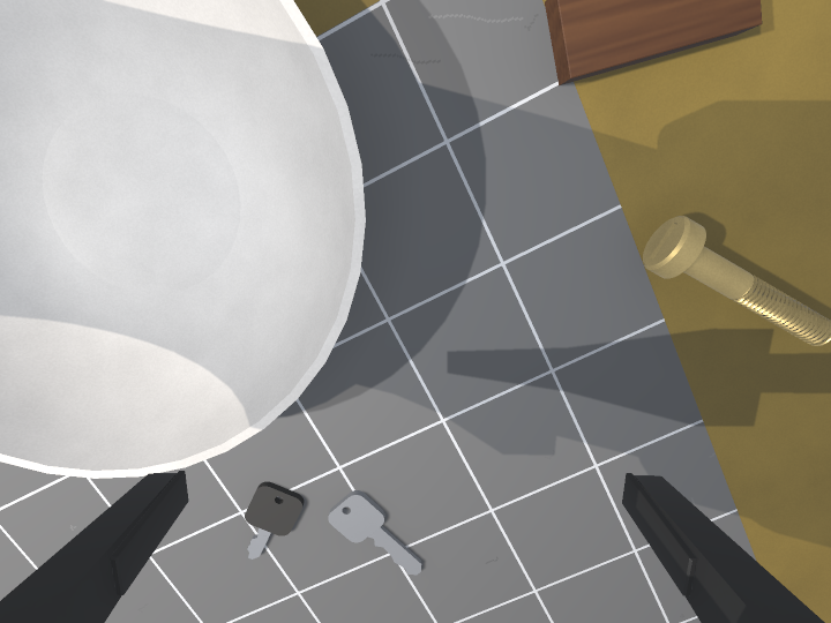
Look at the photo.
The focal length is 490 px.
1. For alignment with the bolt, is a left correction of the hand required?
Nope
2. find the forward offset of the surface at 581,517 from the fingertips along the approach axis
Around 9.4 cm
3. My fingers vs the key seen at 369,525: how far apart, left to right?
Left 1.8 cm
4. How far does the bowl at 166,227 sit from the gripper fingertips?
Around 13.9 cm
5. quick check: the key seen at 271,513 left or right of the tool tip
Left
